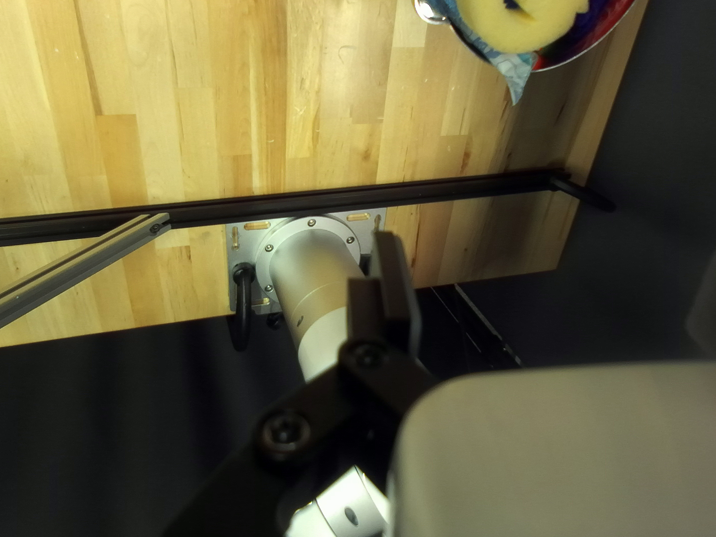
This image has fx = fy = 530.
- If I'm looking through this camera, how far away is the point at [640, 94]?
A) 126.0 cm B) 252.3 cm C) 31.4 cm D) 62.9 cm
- D
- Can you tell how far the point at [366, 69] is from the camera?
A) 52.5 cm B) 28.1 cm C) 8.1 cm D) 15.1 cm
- A
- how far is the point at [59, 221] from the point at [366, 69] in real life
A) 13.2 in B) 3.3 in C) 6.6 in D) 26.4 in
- A
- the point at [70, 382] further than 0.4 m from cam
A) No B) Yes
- B
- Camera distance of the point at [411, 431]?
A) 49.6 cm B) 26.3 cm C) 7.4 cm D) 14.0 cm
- C
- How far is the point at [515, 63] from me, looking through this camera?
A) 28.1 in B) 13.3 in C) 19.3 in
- B
